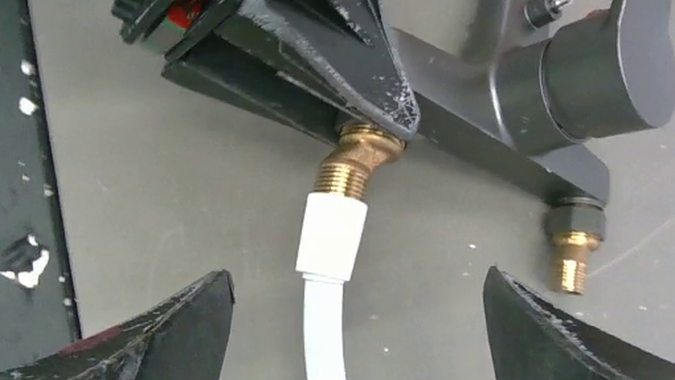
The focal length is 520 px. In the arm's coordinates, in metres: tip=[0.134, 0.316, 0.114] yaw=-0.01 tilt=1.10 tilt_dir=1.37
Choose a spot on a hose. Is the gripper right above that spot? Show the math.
Hose: pixel (326, 355)
Spot straight below the gripper: (328, 287)
Offset right in the image ≈ 0.001 m
Offset up in the image ≈ -0.023 m
Image right, in the arm's axes = (cos(yaw), sin(yaw)) = (cos(-0.01), sin(-0.01)) = (1.000, -0.010)
Image up, in the arm's axes = (-sin(yaw), cos(yaw)) = (0.010, 1.000)
Move = offset right · image right + offset up · image up = 0.001 · (1.000, -0.010) + (-0.023) · (0.010, 1.000) = (0.001, -0.023) m
Target = tip + move = (0.134, 0.316) + (0.001, -0.023) = (0.135, 0.293) m
Length of the move = √(0.001² + (-0.023)²) = 0.023 m
Lined up (within 0.02 m)? 0.023 ≥ 0.02, so no
